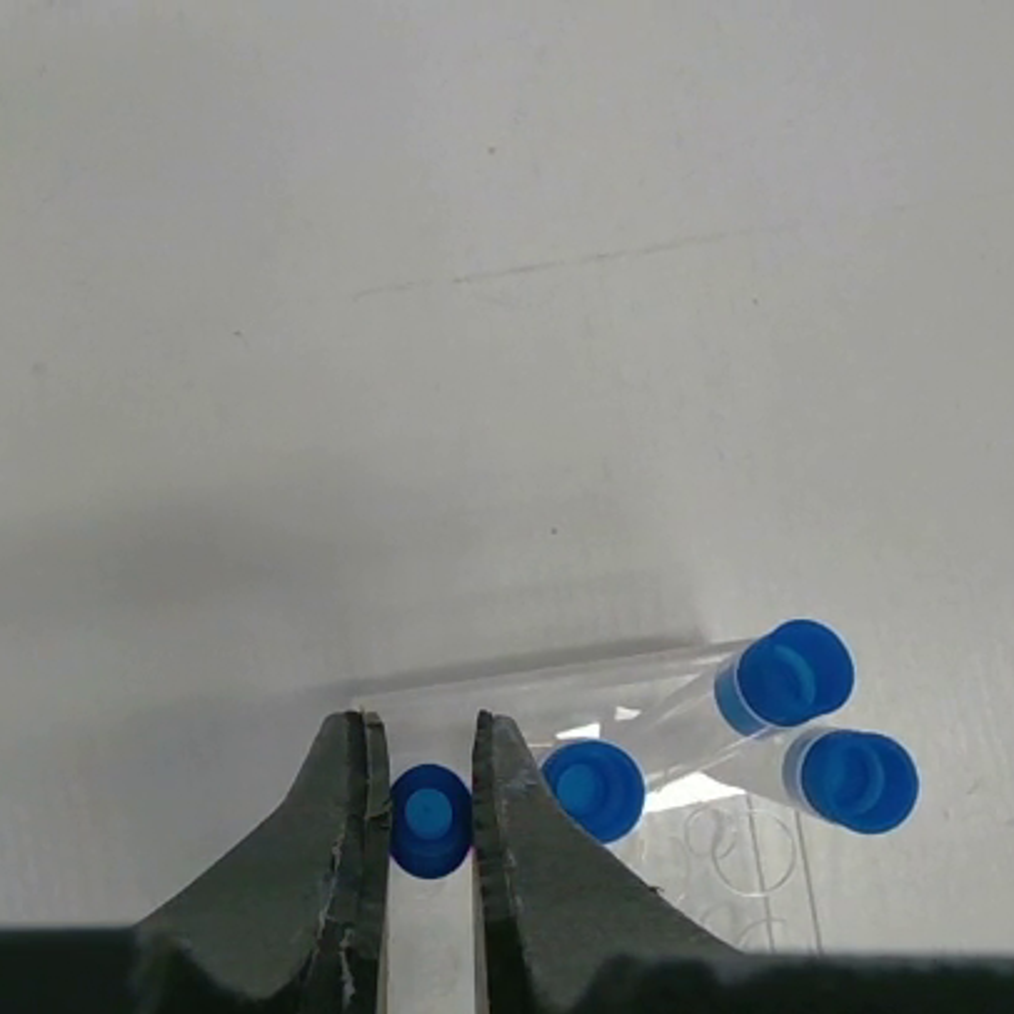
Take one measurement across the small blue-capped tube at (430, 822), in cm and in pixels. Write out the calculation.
Physical span ≈ 1.3 cm
Edges: (430, 765), (430, 877)
Span in the image = 877 - 765 = 112 px
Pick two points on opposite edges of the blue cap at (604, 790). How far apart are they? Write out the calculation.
Physical span ≈ 1.3 cm
Edges: (561, 747), (636, 822)
Span in the image = √((636 - 561)² + (822 - 747)²) = 106 px
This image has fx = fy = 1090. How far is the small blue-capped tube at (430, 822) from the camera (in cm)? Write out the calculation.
Depth = focal length × physical span / span in the image = 1090 × 1.3 / 112 = 12.7 cm
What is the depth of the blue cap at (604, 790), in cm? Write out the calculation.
Depth = focal length × physical span / span in the image = 1090 × 1.3 / 106 = 13.4 cm
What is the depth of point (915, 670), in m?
0.226
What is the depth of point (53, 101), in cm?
23.2
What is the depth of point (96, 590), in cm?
22.1
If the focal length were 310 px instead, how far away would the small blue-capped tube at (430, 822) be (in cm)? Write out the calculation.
Depth = focal length × physical span / span in the image = 310 × 1.3 / 112 = 3.6 cm
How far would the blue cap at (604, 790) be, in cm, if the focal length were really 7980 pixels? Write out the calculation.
Depth = focal length × physical span / span in the image = 7980 × 1.3 / 106 = 97.9 cm
